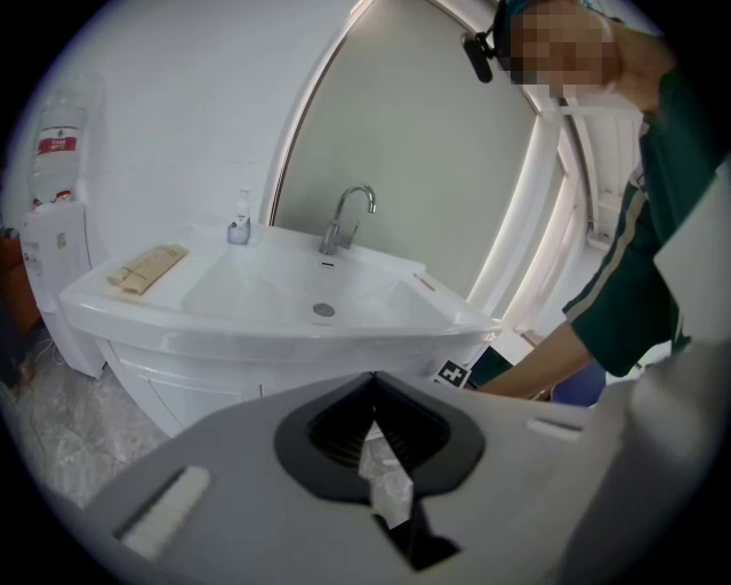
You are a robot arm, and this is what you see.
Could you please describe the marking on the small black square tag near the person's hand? It has a white, cross-like pattern on a black background.
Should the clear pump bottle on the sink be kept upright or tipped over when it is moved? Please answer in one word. Upright
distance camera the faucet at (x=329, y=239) 56.9 cm
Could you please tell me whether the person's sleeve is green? Yes, the person's sleeve is dark green with a pale stripe.
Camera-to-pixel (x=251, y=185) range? 44.3 cm
